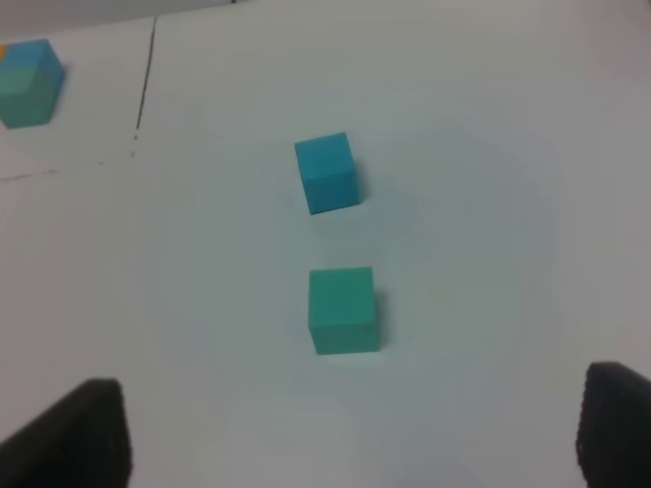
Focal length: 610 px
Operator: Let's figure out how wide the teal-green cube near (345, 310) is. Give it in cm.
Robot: Roughly 4.1 cm.
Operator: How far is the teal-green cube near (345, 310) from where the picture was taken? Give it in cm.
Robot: Roughly 37.2 cm.
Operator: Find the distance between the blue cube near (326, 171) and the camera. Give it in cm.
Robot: Roughly 44.1 cm.
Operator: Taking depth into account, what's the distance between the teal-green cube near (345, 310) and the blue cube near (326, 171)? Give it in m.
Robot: Roughly 0.117 m.
